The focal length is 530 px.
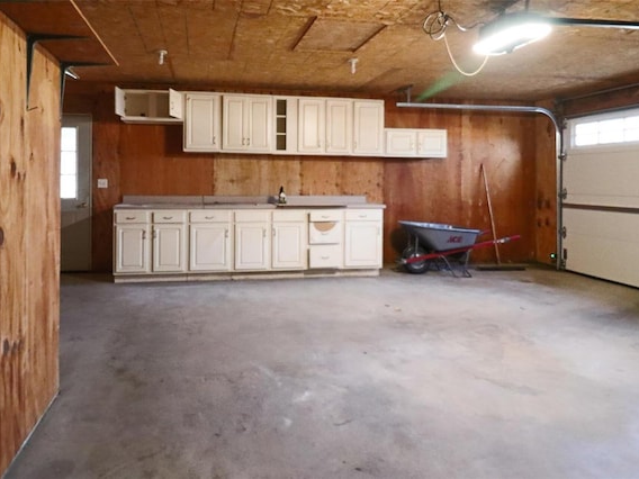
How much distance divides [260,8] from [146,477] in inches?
128

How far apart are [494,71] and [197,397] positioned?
493 cm

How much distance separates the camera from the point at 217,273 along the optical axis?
6.44 m

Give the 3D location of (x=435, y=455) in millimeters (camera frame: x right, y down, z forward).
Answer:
(495, 922, 2264)

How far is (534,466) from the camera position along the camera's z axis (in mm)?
2196

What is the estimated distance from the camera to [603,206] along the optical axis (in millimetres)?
6740

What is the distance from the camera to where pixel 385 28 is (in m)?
4.41

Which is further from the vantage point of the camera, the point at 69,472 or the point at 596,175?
the point at 596,175

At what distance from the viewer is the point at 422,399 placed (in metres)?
2.87

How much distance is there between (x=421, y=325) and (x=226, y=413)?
221 centimetres

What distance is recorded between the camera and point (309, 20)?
4.23 metres

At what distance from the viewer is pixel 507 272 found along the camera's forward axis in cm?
715

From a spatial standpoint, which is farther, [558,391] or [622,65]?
[622,65]

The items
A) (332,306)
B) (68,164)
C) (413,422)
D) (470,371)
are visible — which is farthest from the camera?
(68,164)

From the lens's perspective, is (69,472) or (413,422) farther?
(413,422)

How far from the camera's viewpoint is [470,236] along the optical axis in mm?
6949

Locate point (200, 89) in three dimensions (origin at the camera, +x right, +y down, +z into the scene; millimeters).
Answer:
(-1548, -1956, 6831)

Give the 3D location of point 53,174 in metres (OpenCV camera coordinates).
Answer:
(-1.35, -0.33, 2.64)

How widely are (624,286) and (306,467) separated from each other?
5.57 m

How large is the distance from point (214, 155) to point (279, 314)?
9.86 ft

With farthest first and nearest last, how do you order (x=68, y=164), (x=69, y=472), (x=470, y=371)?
(x=68, y=164) > (x=470, y=371) > (x=69, y=472)

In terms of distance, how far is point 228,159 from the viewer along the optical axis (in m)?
6.97

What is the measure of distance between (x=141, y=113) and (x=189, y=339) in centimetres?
384
